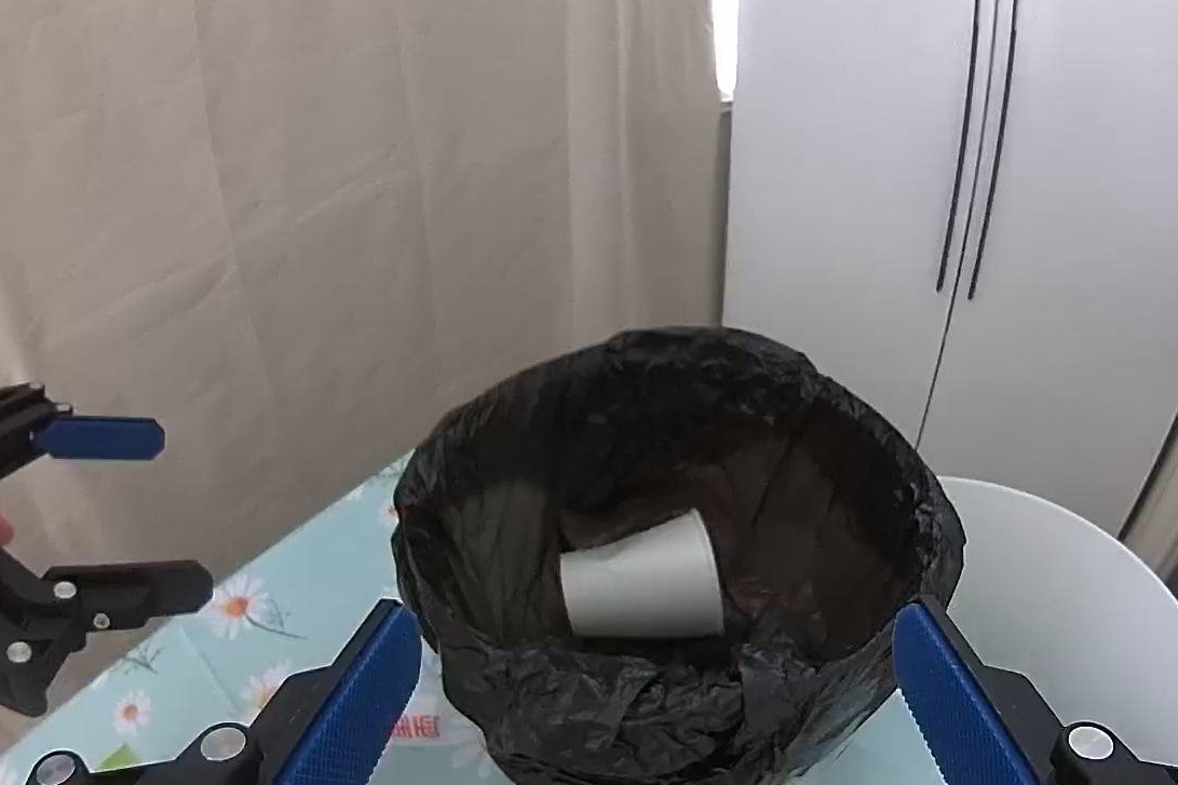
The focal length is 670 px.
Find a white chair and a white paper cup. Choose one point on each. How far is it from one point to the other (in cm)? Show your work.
White chair: pixel (1094, 630), depth ≈ 38.2 cm
White paper cup: pixel (640, 581), depth ≈ 38.5 cm
Offset across the image ≈ 32.9 cm
Depth offset = 38.5 - 38.2 = 0.3 cm
Total distance = √(offset across the image² + depth offset²) = √(32.9² + 0.3²) = 32.9 cm
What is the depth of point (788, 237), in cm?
128.8
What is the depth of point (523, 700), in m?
0.194
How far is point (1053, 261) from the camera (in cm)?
98.4
